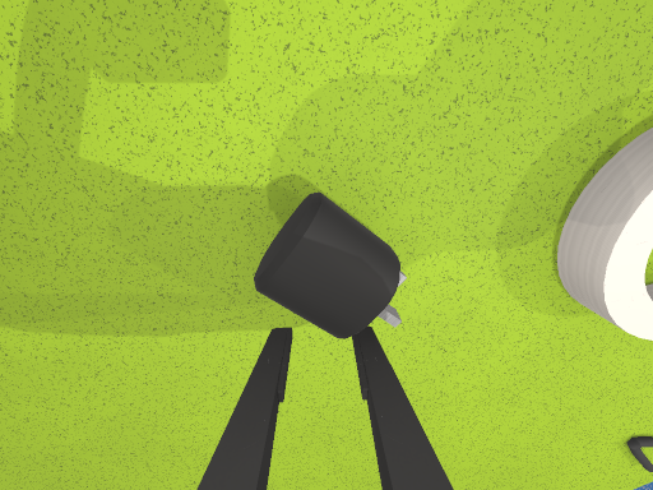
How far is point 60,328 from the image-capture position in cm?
14.0

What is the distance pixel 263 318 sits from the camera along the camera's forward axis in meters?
0.14

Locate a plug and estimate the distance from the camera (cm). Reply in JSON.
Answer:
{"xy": [330, 269], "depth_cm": 8.3}

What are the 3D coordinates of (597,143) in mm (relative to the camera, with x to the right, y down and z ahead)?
(122, -46, 114)

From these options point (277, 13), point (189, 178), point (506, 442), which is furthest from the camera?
point (506, 442)

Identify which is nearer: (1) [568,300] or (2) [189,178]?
(2) [189,178]

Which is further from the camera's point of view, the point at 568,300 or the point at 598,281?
the point at 568,300

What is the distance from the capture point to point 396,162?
113 mm

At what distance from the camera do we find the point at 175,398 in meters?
0.16

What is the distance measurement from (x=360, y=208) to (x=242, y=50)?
0.08m

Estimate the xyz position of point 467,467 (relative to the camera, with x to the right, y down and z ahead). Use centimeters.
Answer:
(11.7, 18.5, 21.0)

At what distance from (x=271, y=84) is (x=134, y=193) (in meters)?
0.08

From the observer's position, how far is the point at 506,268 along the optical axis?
137 millimetres

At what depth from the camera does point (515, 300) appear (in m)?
0.15

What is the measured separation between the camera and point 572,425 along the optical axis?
19.4 cm

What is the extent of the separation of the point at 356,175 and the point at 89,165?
4.53 inches

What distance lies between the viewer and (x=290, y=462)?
19.7 centimetres

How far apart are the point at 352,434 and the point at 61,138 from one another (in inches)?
9.39
